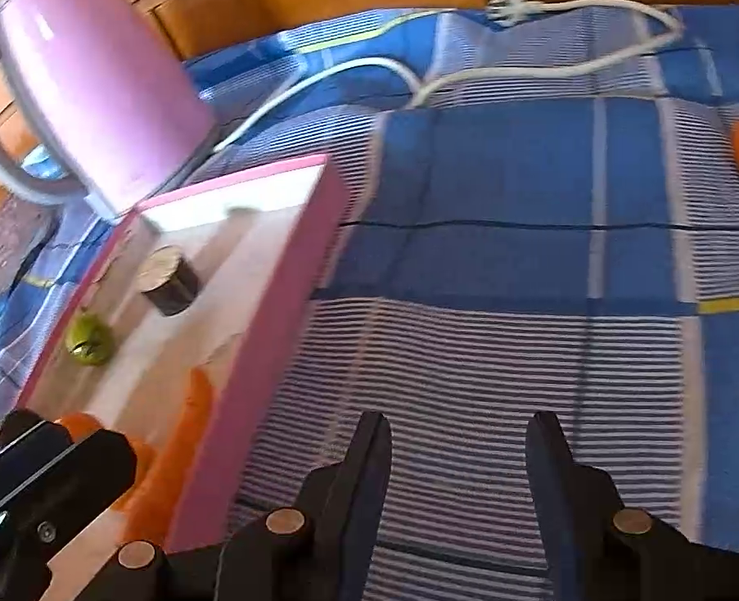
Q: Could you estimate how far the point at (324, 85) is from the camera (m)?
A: 0.405 meters
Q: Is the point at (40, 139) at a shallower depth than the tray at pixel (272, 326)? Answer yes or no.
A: No
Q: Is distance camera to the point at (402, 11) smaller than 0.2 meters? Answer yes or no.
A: No
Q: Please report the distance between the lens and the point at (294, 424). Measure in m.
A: 0.204 meters
